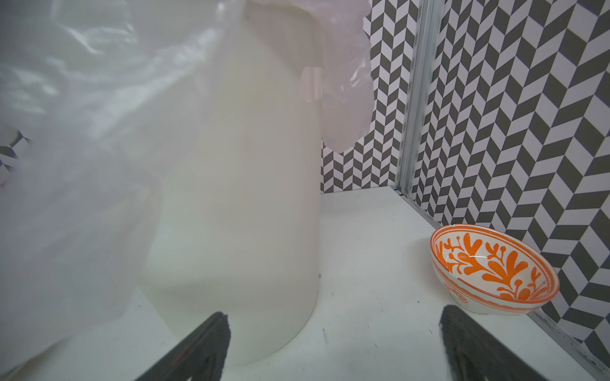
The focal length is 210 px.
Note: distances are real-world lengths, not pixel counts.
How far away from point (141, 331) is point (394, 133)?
1.819 ft

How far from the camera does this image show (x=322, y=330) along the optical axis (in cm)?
22.9

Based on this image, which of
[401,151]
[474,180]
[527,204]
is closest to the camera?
[527,204]

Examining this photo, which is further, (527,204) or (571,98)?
(527,204)

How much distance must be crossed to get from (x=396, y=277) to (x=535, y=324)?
15.1 centimetres

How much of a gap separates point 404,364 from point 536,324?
171mm

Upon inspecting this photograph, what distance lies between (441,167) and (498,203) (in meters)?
0.142

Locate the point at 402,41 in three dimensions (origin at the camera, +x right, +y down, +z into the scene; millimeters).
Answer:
(172, -304, 442)

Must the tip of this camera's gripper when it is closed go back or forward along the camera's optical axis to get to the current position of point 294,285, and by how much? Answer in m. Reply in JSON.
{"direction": "forward", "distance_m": 0.092}

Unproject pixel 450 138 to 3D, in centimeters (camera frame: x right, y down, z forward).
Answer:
(27.0, -11.6, 43.8)

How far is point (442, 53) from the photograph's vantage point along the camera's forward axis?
0.433 meters

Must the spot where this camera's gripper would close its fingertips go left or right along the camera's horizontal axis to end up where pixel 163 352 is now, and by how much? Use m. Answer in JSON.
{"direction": "left", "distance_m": 0.152}

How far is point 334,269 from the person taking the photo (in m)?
0.307

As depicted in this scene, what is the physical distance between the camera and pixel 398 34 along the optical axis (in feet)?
1.424

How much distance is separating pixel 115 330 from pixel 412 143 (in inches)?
23.64

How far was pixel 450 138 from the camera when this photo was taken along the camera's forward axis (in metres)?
0.438

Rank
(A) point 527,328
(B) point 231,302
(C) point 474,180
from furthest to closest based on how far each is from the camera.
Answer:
1. (C) point 474,180
2. (A) point 527,328
3. (B) point 231,302

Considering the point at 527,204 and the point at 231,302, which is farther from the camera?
the point at 527,204

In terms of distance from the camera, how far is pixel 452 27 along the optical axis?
405mm

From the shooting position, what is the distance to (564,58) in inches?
9.81

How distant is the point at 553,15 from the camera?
254 mm

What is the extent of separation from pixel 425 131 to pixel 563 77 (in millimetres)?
261

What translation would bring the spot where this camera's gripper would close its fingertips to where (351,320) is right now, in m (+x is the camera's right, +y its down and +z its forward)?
(0.036, 0.078, 0.145)

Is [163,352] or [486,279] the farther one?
[486,279]

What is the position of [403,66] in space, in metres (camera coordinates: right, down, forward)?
(0.182, -0.267, 0.463)

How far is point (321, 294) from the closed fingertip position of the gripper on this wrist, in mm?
187

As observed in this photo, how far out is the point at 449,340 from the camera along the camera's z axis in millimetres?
81
